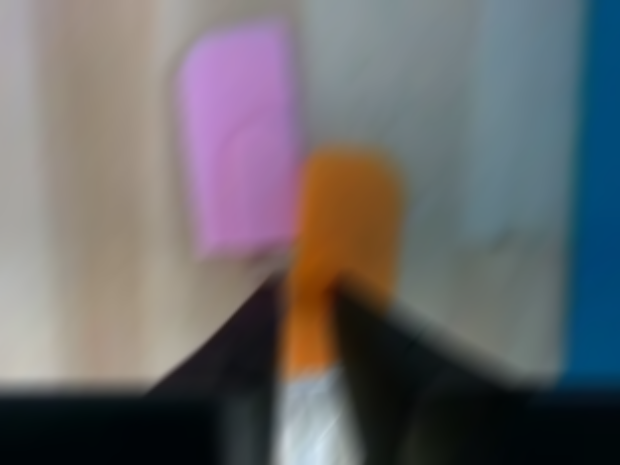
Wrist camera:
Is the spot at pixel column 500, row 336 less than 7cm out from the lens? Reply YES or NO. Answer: NO
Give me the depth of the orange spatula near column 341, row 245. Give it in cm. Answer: 11.0cm
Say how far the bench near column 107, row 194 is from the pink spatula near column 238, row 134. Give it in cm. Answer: 4.4cm
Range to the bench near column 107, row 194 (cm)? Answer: 11.8cm
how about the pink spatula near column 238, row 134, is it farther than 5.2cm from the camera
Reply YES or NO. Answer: YES
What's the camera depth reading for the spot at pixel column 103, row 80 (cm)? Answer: 11.3cm
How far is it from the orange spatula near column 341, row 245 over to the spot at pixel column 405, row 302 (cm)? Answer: 3.0cm
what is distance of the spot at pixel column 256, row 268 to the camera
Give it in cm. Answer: 11.7cm
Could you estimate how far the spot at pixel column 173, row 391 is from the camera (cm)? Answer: 3.5cm
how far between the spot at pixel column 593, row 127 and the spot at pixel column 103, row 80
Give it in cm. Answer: 13.3cm
